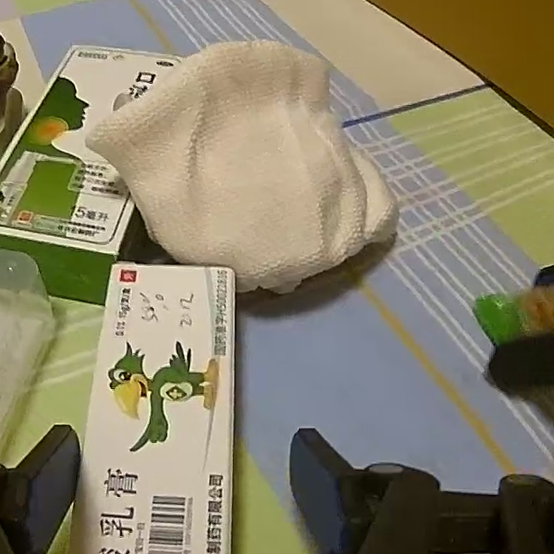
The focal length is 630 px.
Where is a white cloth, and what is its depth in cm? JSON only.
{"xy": [239, 168], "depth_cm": 19.1}
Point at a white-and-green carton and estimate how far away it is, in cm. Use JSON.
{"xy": [56, 202], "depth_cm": 20.8}
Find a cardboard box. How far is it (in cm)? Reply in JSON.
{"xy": [150, 539], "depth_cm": 14.0}
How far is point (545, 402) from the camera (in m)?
0.189
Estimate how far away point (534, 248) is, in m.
0.235
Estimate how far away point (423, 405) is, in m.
0.192
